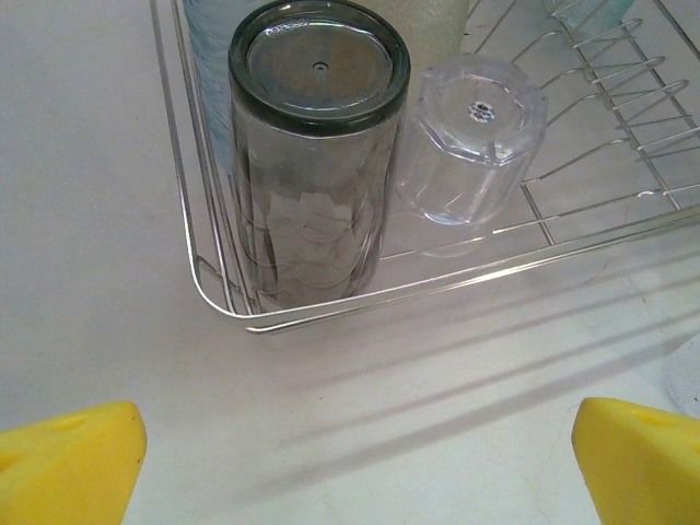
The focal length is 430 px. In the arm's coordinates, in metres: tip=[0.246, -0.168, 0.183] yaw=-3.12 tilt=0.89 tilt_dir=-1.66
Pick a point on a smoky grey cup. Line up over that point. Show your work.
Smoky grey cup: pixel (312, 186)
Where the gripper would land: (319, 445)
Gap right in the image ~ -0.011 m
Gap up in the image ~ 0.080 m
Image right, in the arm's axes = (cos(yaw), sin(yaw)) = (cos(-3.12), sin(-3.12)) = (-1.000, -0.022)
Image up, in the arm's axes = (-sin(yaw), cos(yaw)) = (0.022, -1.000)
Move = gap right * image right + gap up * image up = -0.011 * (-1.000, -0.022) + 0.080 * (0.022, -1.000) = (0.013, -0.080) m
Goal = tip + move = (0.246, -0.168) + (0.013, -0.080) = (0.259, -0.248) m
Length of the move = sqrt(0.013**2 + (-0.080)**2) = 0.081 m
Lined up already (within 0.02 m)? 0.081 >= 0.02, so no
